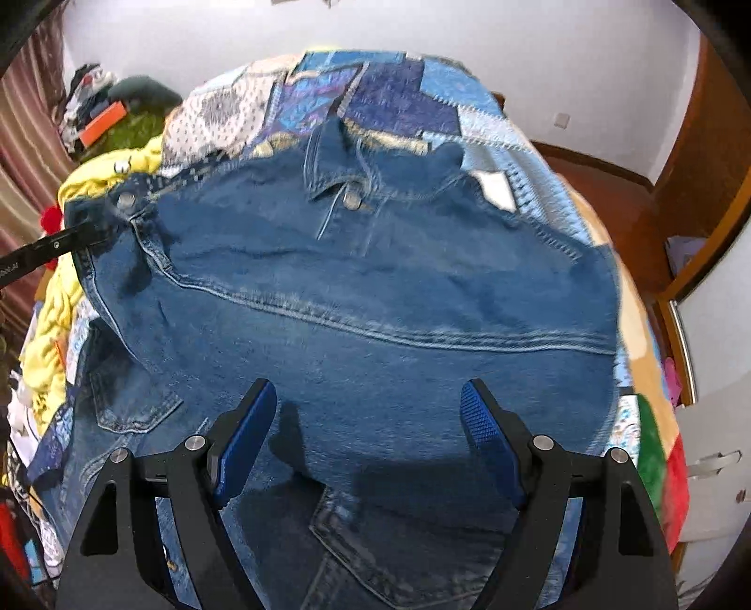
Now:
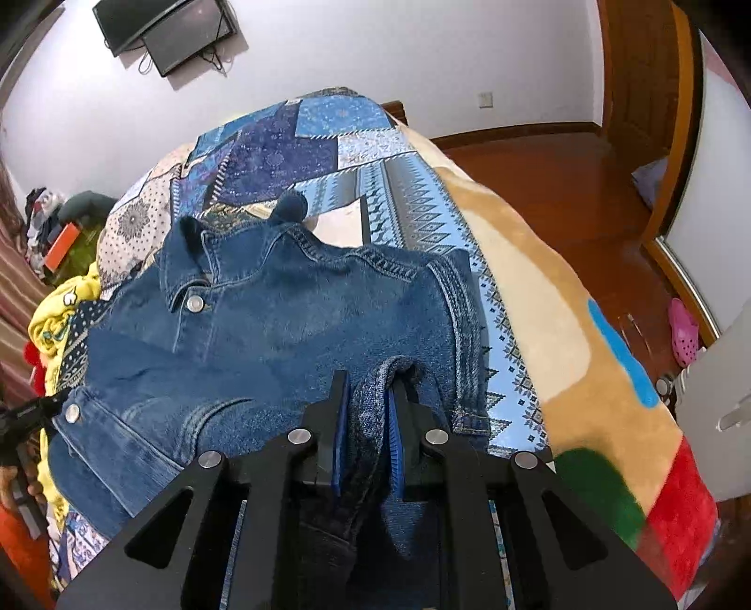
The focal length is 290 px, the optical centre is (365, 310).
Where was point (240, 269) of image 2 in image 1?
[405, 187]
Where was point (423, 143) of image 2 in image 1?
[529, 144]
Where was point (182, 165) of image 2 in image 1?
[288, 73]
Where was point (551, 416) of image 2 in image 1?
[633, 370]
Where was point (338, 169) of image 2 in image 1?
[463, 136]
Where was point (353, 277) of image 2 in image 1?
[523, 236]
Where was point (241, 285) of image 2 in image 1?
[406, 202]
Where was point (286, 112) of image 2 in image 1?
[413, 65]
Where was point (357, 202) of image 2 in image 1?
[500, 174]
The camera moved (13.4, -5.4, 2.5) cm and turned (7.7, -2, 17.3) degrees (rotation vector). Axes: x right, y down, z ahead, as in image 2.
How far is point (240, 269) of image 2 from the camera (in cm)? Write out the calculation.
In image 1: (405, 187)
Lens distortion: too large to triangulate
Estimated depth ≈ 25.4 cm
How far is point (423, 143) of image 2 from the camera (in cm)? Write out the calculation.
In image 1: (529, 144)
Lens distortion: too large to triangulate
Estimated depth ≈ 44.6 cm
